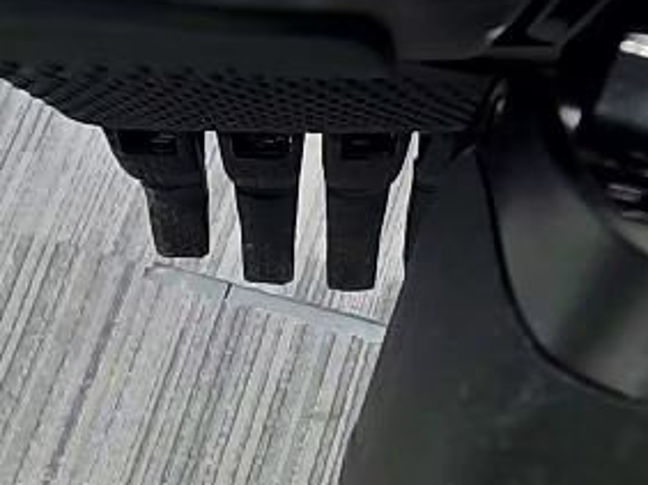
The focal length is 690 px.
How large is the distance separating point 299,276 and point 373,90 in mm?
504

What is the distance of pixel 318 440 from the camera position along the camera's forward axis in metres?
0.537

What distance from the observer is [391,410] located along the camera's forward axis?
0.070m

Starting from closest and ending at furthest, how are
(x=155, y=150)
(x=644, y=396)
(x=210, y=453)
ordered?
(x=644, y=396), (x=155, y=150), (x=210, y=453)

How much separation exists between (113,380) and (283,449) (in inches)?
6.08

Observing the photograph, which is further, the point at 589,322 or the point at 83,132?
the point at 83,132

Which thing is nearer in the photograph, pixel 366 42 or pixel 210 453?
pixel 366 42

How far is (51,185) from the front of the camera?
0.637 metres

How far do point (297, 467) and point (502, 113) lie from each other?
0.506 m

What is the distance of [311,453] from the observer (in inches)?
21.05

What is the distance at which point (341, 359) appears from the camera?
1.817 feet

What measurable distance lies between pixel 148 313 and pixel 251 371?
0.104 meters

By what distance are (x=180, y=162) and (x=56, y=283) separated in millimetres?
504

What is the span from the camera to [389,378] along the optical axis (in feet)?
0.237

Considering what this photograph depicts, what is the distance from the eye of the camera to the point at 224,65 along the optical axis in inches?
2.58

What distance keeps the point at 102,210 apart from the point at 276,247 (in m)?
0.476

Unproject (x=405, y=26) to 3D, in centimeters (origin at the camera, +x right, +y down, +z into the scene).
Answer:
(0.6, -1.7, 5.6)

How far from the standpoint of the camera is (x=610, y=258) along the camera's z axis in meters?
0.050

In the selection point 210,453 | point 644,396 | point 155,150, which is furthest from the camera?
point 210,453

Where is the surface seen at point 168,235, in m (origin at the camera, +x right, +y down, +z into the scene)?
(-0.044, -0.002, 0.196)

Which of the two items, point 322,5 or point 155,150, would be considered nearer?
point 322,5

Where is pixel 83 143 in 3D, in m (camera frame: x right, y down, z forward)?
(-0.224, -0.092, 0.646)

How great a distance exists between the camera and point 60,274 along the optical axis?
608 millimetres
